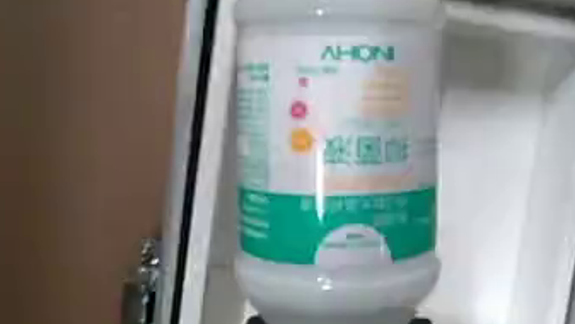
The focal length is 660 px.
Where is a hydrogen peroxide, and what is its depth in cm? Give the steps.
Position in the image: (336, 171)
Edge pixels: (239, 220), (435, 220)
Apparent span = 435 - 239 = 196 px
Physical span ~ 4.1 cm
Depth = focal length * physical span / apparent span = 660 * 4.1 / 196 = 13.8 cm
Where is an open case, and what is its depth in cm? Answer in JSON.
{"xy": [512, 161], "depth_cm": 28.1}
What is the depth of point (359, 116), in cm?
12.8
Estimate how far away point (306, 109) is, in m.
0.127
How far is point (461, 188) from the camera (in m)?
0.278
